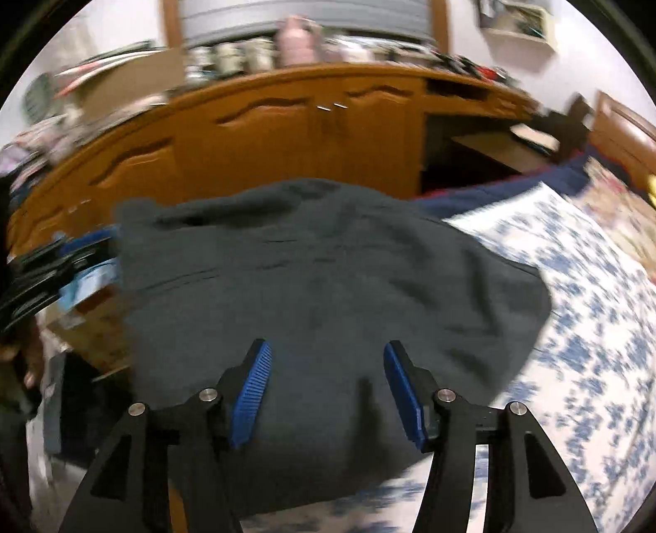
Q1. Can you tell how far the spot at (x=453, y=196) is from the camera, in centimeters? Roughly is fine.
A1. ~38 centimeters.

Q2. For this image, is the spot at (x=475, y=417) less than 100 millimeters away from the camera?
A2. Yep.

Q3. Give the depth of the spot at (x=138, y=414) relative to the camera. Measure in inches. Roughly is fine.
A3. ~2 inches.

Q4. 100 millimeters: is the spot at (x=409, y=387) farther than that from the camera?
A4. Nope.

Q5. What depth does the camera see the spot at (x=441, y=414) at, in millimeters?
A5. ~64 millimeters.

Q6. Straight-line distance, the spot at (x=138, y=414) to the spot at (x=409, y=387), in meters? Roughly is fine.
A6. ~0.09 meters.

